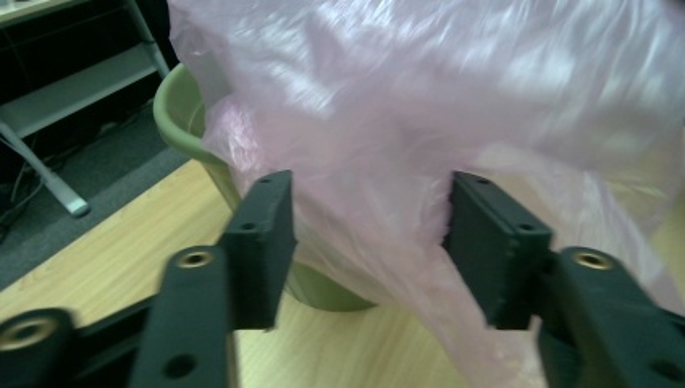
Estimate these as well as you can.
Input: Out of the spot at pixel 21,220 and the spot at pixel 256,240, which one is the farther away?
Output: The spot at pixel 21,220.
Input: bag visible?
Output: Yes.
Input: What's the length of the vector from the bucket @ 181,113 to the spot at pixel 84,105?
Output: Approximately 184.8 cm.
